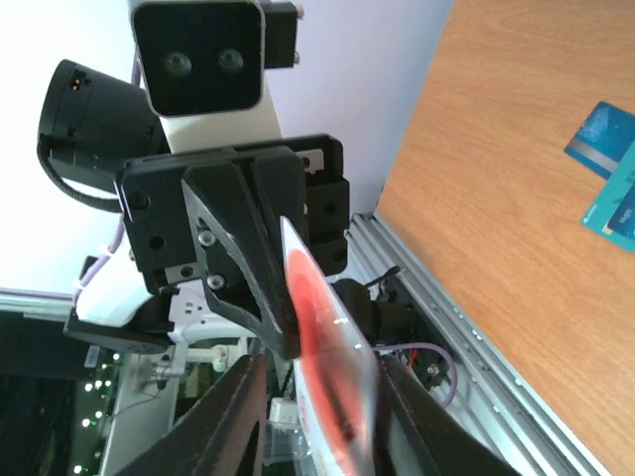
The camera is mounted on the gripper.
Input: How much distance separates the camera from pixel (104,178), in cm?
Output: Maybe 22 centimetres.
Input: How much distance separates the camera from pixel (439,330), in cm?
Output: Maybe 52 centimetres.
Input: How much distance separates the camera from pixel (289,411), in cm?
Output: Maybe 91 centimetres.
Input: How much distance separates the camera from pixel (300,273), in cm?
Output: Maybe 10 centimetres.
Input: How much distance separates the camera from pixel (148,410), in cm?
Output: Maybe 95 centimetres.
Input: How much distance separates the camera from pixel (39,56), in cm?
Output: Maybe 55 centimetres.
